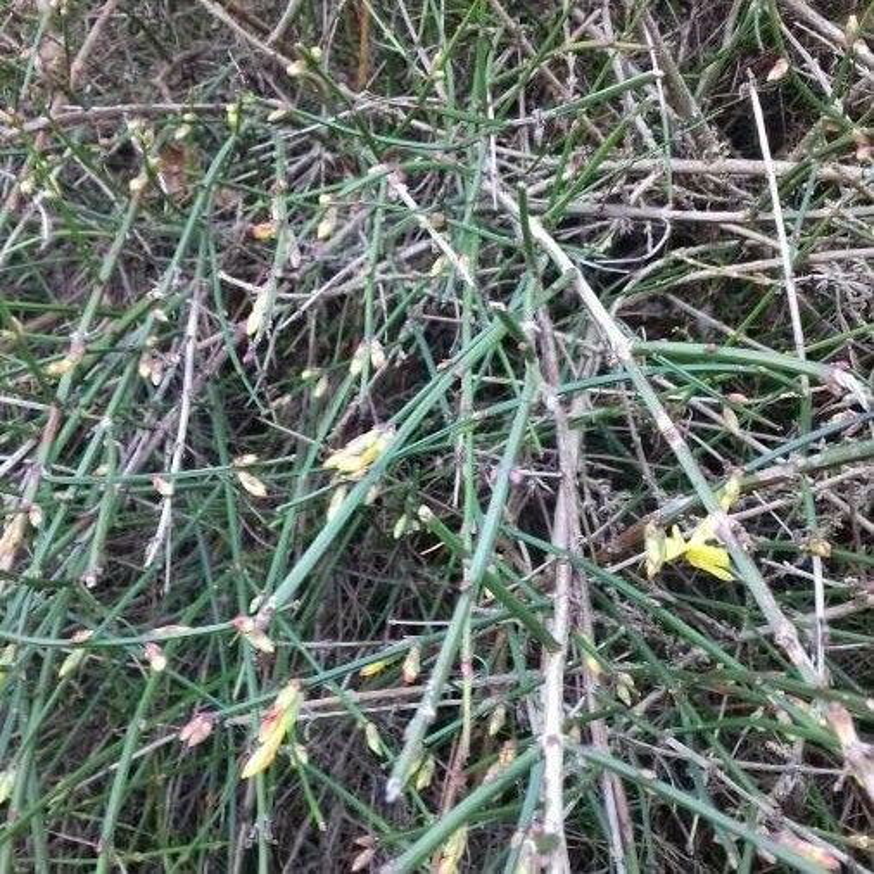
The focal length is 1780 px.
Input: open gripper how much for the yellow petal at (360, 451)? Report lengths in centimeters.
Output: 0.8 centimeters.
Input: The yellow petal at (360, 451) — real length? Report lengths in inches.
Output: 0.7 inches.
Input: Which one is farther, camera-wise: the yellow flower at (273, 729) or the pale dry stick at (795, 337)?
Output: The pale dry stick.
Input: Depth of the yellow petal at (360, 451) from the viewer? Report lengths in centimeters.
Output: 46.8 centimeters.
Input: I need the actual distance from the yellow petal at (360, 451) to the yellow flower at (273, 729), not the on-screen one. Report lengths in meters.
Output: 0.084 meters.
